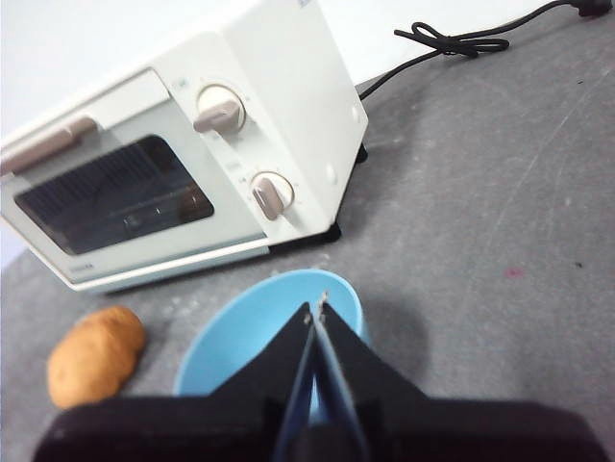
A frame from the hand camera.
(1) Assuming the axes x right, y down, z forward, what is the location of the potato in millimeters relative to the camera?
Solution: [-182, 104, 359]
